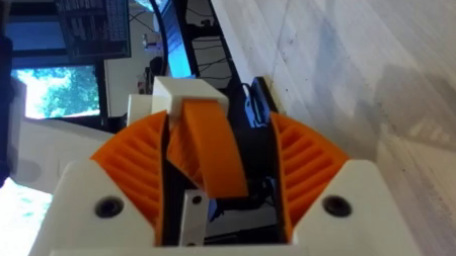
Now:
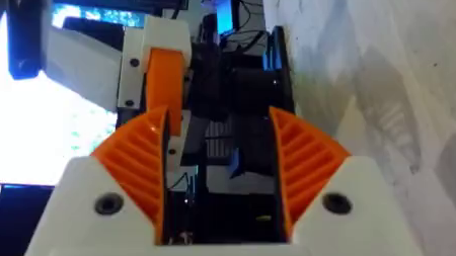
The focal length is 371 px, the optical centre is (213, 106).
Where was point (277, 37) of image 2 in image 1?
[260, 89]
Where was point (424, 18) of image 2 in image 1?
out of view
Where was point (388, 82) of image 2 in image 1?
[436, 143]
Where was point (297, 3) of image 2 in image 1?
[277, 53]
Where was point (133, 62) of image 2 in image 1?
hidden
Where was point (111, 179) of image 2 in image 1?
on the gripper
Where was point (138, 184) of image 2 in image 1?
on the gripper
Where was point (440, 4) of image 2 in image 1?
out of view
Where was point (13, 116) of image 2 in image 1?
out of view
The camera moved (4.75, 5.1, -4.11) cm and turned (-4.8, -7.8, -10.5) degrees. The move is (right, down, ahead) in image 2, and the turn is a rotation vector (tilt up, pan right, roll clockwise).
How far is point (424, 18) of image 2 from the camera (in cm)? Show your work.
Match in image 1: out of view, so can't triangulate
Depth ≈ 23.2 cm
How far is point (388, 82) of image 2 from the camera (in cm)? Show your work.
Match in image 1: (436, 143)
Lens distortion: small
With the camera's turn undone = (436, 143) rotated by (4.8, 7.8, 10.5) degrees = (499, 162)
Parallax in x = 499 - 388 = 111 px
Pixels from centre = 499 - 213 = 286 px
Depth = (focal length * move right - pixels from centre * move ahead) / parallax = (371 * 4.75 - 286 * (-4.11)) / 111 = (1762.25 - (-1175.46)) / 111 = 2937.71 / 111 = 26.5 cm
